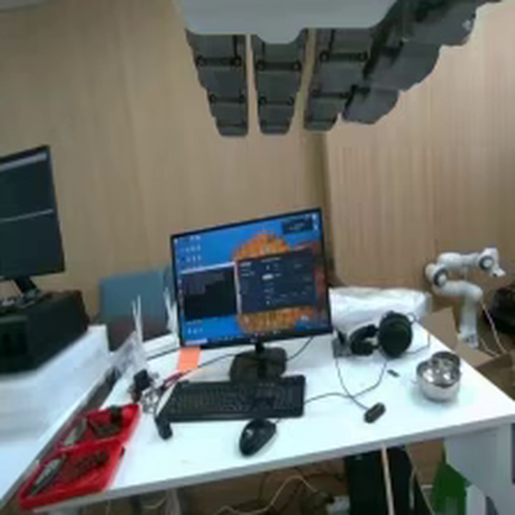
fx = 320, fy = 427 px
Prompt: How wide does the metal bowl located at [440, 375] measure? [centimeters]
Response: 10.3

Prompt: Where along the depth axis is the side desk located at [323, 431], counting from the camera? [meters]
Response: 0.791

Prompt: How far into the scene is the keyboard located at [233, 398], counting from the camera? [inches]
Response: 37.6

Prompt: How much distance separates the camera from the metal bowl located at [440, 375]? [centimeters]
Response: 82.7

